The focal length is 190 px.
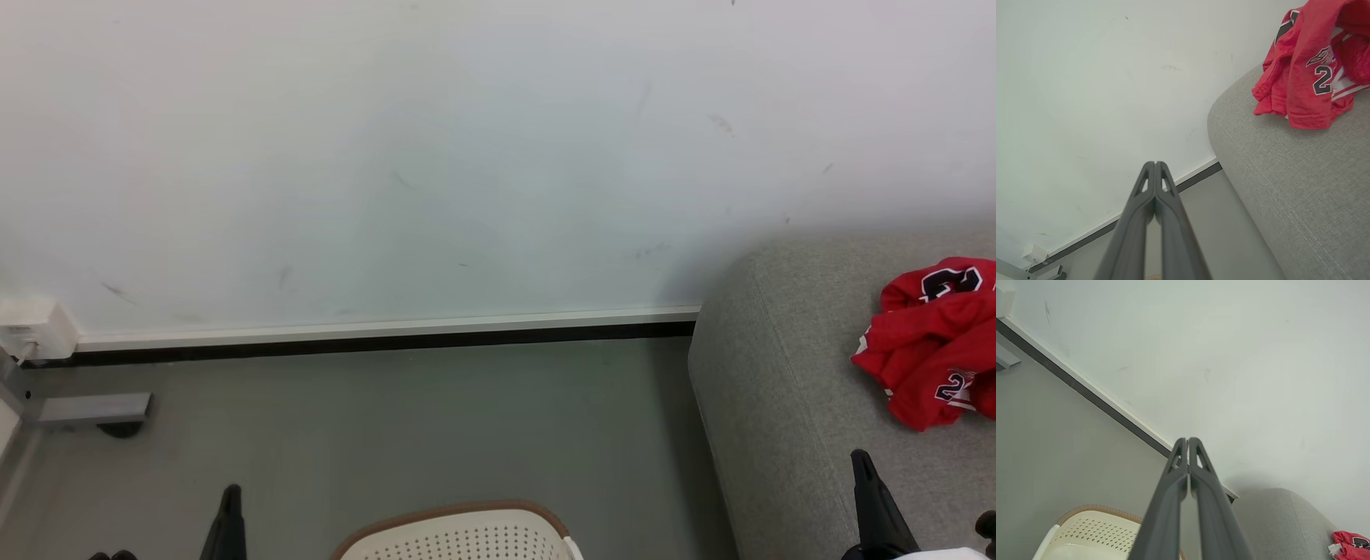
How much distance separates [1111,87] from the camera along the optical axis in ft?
1.81

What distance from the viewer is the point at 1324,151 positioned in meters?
0.22

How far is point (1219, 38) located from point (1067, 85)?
0.45 metres

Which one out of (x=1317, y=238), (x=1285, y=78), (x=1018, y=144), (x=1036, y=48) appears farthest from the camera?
(x=1018, y=144)

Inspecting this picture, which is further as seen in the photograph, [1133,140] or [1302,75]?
[1133,140]

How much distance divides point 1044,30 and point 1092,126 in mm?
282

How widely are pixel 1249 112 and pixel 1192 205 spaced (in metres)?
0.48

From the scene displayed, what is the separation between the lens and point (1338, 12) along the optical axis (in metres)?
0.17

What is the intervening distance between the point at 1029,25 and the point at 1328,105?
0.64 m

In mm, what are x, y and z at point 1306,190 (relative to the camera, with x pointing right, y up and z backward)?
(129, -54, -211)

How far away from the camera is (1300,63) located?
21.1cm

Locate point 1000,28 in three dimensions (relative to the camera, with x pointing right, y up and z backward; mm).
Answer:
(-464, 291, -427)

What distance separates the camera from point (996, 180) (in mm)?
609

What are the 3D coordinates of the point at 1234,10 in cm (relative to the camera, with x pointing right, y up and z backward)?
(12.8, 33.3, -52.3)

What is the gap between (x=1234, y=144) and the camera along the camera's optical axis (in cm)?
34.5

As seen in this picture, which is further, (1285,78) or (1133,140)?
(1133,140)

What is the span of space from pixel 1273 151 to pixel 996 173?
2.901 feet

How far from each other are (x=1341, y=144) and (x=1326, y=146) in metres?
0.01

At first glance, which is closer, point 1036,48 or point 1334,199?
point 1334,199

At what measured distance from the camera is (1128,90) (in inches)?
22.18

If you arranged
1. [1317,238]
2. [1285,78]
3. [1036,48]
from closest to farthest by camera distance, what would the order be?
[1317,238], [1285,78], [1036,48]

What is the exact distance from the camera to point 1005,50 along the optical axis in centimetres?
45.0

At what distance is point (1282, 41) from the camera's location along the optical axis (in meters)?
0.25
